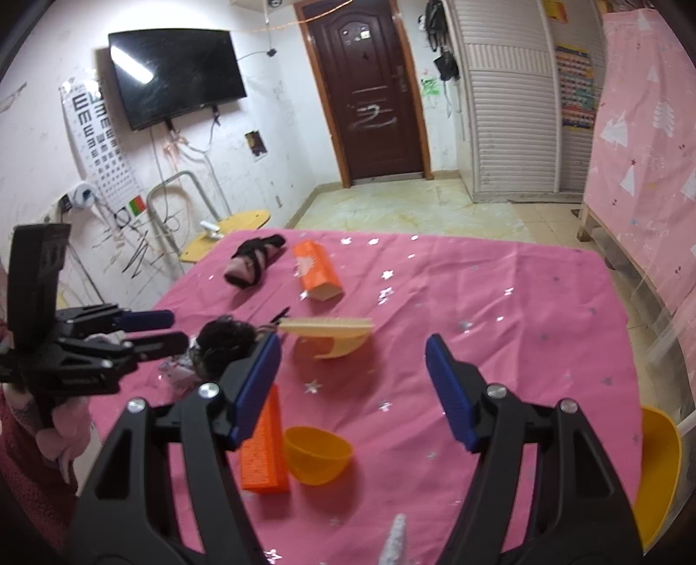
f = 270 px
what is distance of the point at (488, 152) to the camera
No need to be exact.
Answer: about 1.6 m
Which of the point at (185, 210) or the point at (487, 151) is the shorter distance from the camera?
Answer: the point at (185, 210)
Find the distance between the point at (372, 103) and the camera. No need to be exact.
Answer: about 2.1 m
From the camera, how far is the point at (549, 311)? No need to be exact.
Answer: about 0.2 m
depth check: the point at (277, 155) vs the point at (128, 248), which is farther
Answer: the point at (277, 155)
Work out how far the point at (185, 210) is from the point at (277, 155). No need to be exact.
Answer: about 1.1 m
